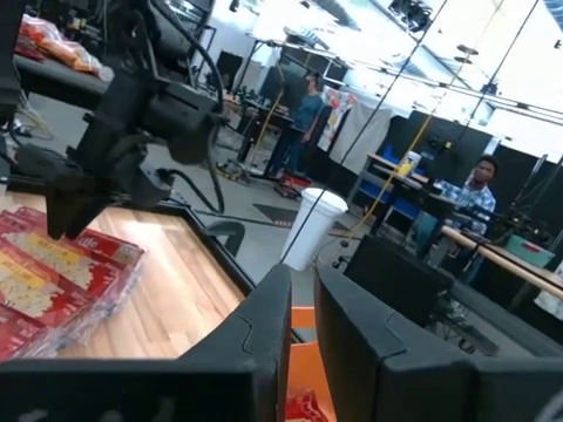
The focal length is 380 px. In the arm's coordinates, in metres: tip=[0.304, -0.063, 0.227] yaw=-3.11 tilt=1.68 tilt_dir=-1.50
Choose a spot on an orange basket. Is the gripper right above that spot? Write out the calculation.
Orange basket: pixel (307, 376)
Going straight down, the gripper lands: below the image
Gap right in the image ≈ 0.090 m
Gap up in the image ≈ 0.185 m
Image right, in the arm's axes = (cos(yaw), sin(yaw)) = (cos(-3.11), sin(-3.11)) = (-1.000, -0.032)
Image up, in the arm's axes = (-sin(yaw), cos(yaw)) = (0.032, -1.000)
Move = gap right * image right + gap up * image up = 0.090 * (-1.000, -0.032) + 0.185 * (0.032, -1.000) = (-0.084, -0.188) m
Target = tip + move = (0.304, -0.063) + (-0.084, -0.188) = (0.220, -0.251) m
Distance to move = sqrt((-0.084)^2 + (-0.188)^2) = 0.206 m
Lined up (within 0.02 m)? 0.206 >= 0.02, so no
